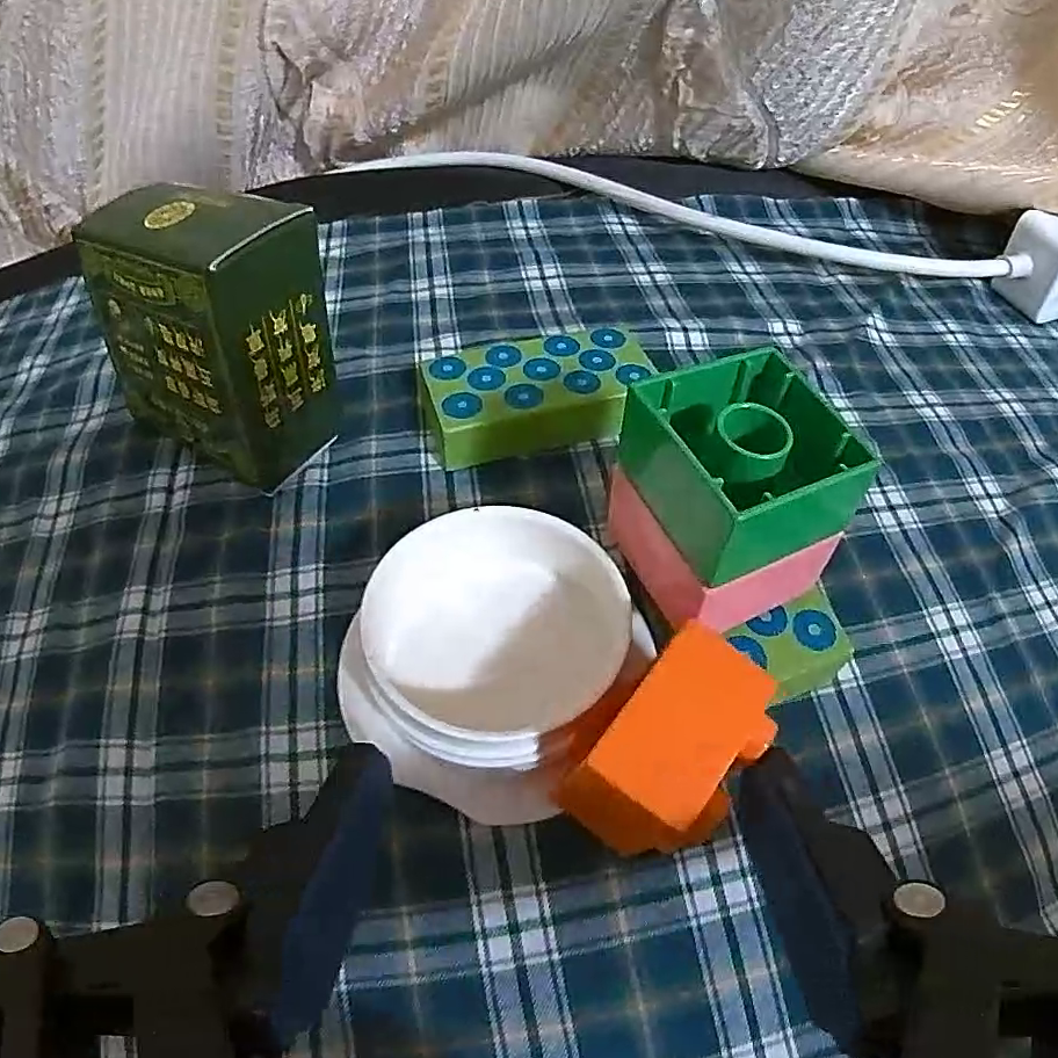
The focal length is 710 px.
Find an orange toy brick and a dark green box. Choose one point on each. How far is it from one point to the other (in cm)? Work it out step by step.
Orange toy brick: at (647, 787), depth ≈ 10.2 cm
Dark green box: at (202, 284), depth ≈ 12.0 cm
Gap in the image plane ≈ 12.2 cm
Depth gap = 12.0 - 10.2 = 1.8 cm
Distance = √(gap in the image plane² + depth gap²) = √(12.2² + 1.8²) = 12.3 cm
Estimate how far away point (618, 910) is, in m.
0.118
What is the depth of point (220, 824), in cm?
12.1
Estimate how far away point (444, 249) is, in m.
0.238
